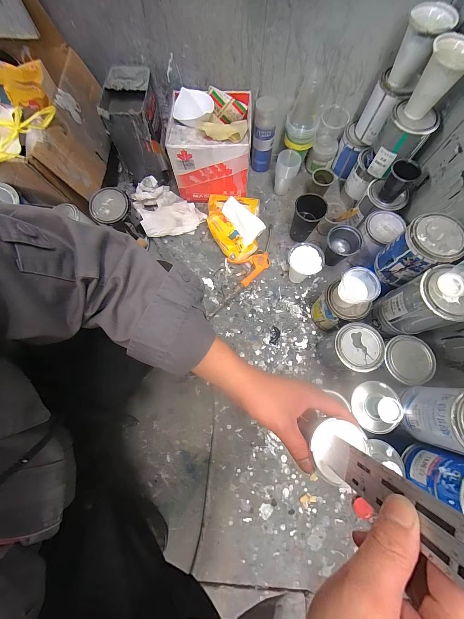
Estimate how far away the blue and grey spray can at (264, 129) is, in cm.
75.7
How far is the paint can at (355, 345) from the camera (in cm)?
59.4
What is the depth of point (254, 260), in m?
0.717
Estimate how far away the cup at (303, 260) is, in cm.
67.7
